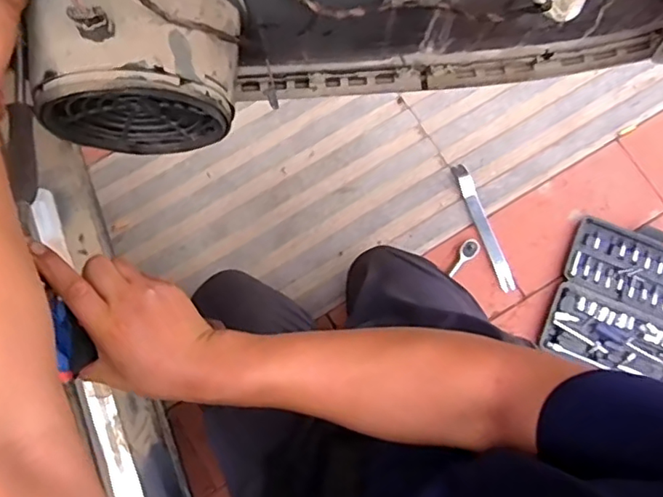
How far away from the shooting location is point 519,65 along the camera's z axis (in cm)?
63.4

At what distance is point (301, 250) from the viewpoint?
38.23 inches

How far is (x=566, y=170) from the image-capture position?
1.065 m

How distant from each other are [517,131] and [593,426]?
2.625ft

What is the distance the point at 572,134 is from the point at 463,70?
531 millimetres

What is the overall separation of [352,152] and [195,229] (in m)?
0.312

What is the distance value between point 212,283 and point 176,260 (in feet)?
0.809

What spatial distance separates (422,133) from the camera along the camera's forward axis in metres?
1.038

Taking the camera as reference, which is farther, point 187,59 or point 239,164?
point 239,164

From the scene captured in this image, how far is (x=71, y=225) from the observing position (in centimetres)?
65.6

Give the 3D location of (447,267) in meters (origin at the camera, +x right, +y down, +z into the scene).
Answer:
(0.198, 0.033, 0.988)

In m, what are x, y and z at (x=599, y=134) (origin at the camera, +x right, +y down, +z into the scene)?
(0.494, -0.212, 1.082)

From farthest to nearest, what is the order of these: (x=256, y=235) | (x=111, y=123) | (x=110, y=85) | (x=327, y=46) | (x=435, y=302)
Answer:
(x=256, y=235), (x=435, y=302), (x=327, y=46), (x=111, y=123), (x=110, y=85)

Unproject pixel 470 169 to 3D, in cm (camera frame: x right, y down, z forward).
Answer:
(24.8, -14.1, 103.6)

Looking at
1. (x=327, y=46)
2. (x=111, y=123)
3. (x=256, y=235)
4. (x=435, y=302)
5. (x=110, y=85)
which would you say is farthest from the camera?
(x=256, y=235)

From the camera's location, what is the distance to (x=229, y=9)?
48.2 cm

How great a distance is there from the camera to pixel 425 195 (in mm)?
1017

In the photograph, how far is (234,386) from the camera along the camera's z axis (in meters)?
0.441

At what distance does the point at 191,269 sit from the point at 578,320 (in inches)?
26.22

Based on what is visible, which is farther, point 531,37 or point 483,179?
point 483,179

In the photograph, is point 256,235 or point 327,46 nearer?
point 327,46

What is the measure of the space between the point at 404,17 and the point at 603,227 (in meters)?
0.652

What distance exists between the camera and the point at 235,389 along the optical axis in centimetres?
44.1
